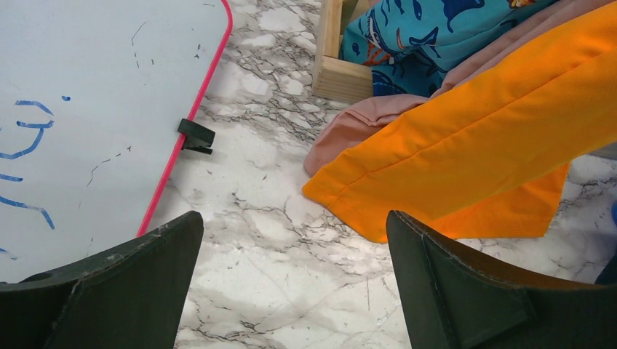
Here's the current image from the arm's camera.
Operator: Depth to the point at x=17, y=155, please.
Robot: 187 mm.
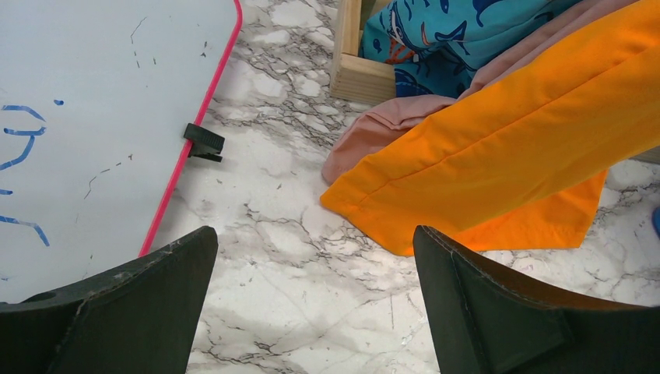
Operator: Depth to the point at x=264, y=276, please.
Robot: 298 mm.
